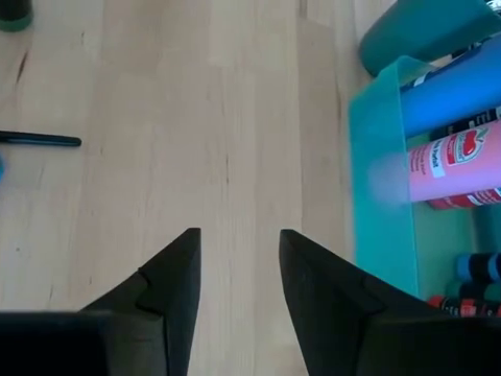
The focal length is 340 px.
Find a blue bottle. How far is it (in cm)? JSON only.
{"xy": [498, 73], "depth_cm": 23.5}
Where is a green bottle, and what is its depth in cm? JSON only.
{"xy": [8, 19], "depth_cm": 23.4}
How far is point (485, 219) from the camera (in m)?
0.381
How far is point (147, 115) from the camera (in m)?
0.272
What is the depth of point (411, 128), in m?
0.304
